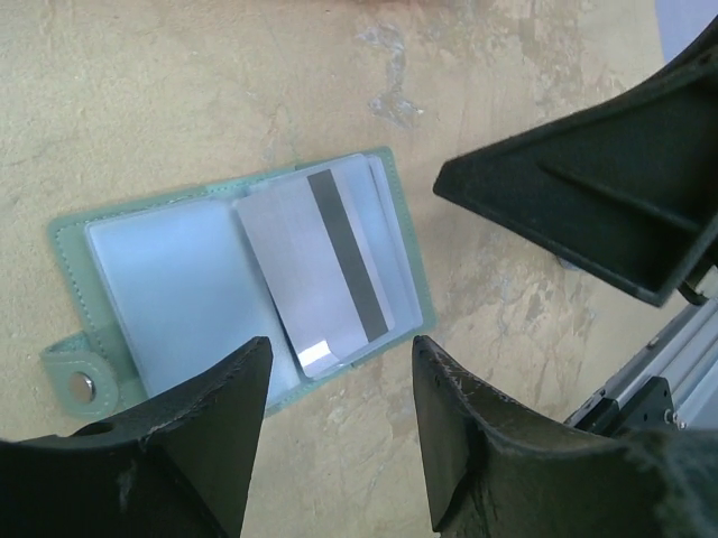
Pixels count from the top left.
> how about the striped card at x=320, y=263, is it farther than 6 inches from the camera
yes
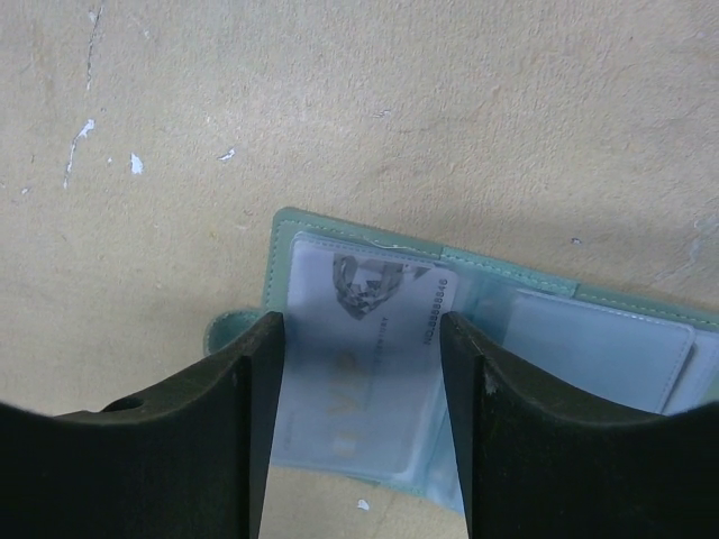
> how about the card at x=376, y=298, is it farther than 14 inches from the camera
no
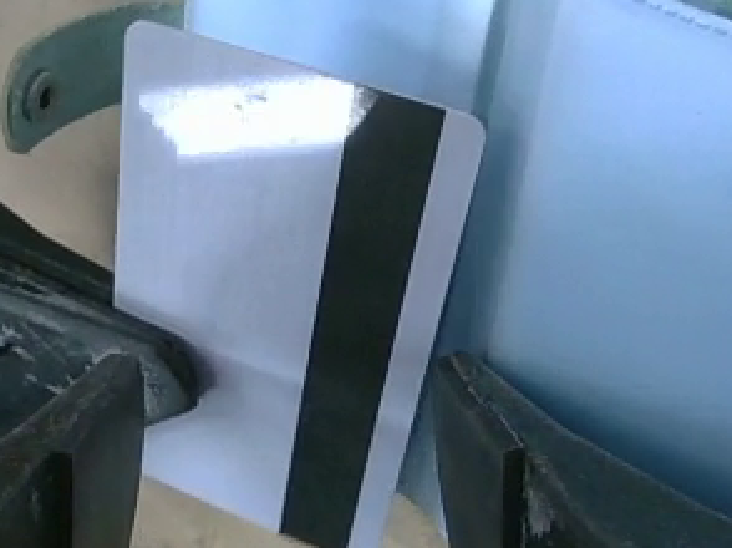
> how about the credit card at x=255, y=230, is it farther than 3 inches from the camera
yes
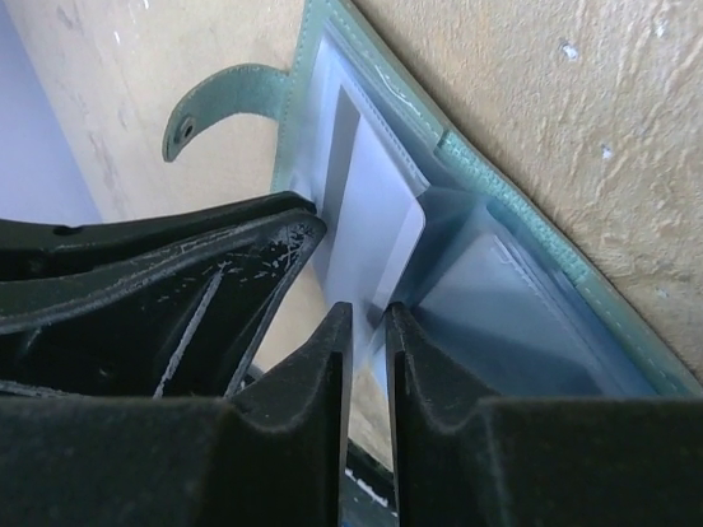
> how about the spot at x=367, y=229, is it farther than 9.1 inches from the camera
no
